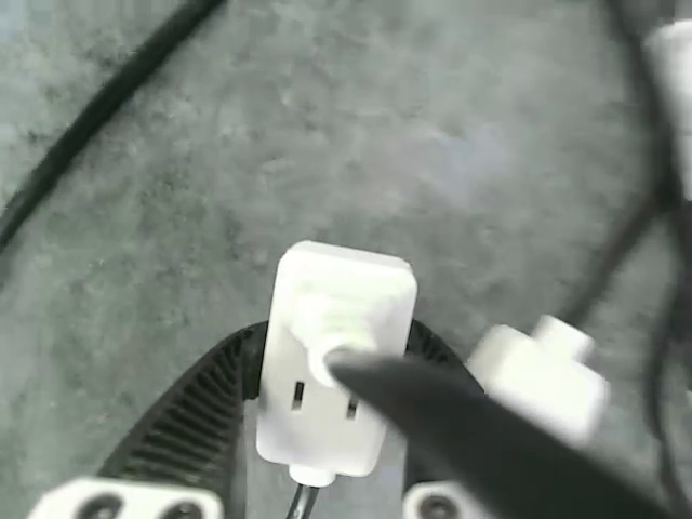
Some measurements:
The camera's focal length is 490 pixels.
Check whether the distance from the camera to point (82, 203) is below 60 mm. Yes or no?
No.

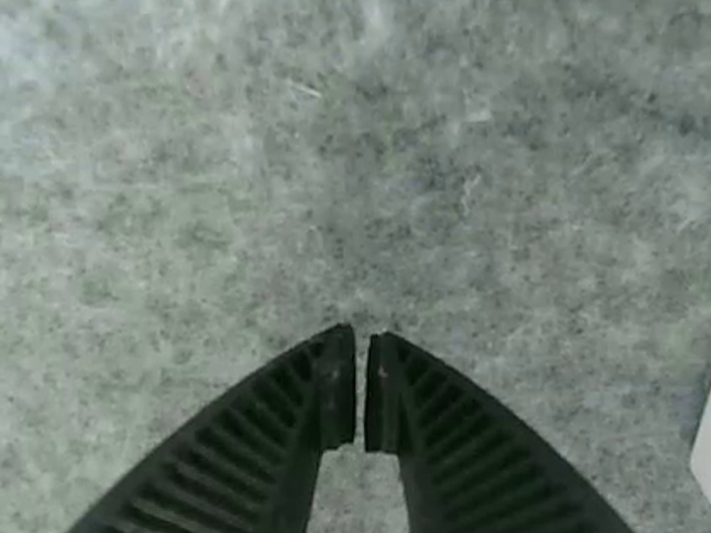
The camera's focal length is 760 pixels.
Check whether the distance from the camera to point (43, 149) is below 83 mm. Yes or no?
No.

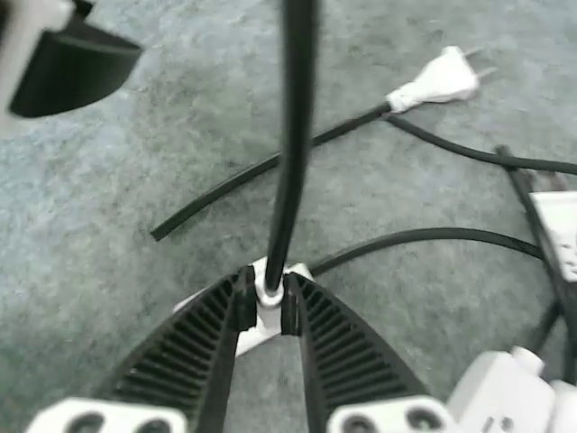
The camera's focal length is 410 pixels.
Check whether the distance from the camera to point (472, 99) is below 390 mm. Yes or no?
Yes.

